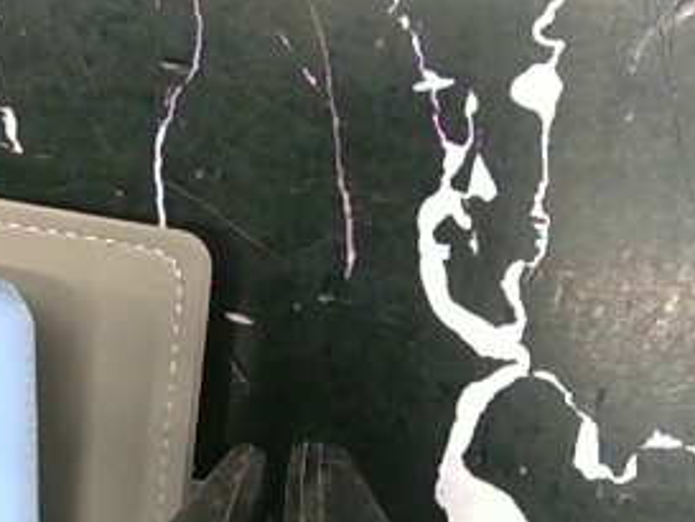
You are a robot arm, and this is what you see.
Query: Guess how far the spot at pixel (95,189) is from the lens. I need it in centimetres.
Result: Roughly 15.7 cm
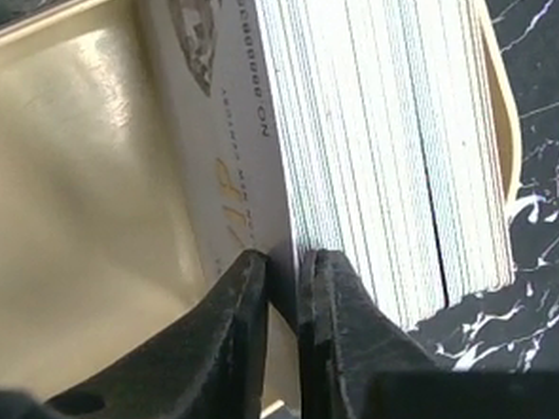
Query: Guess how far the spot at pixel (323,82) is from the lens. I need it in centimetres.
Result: Roughly 13.9 cm
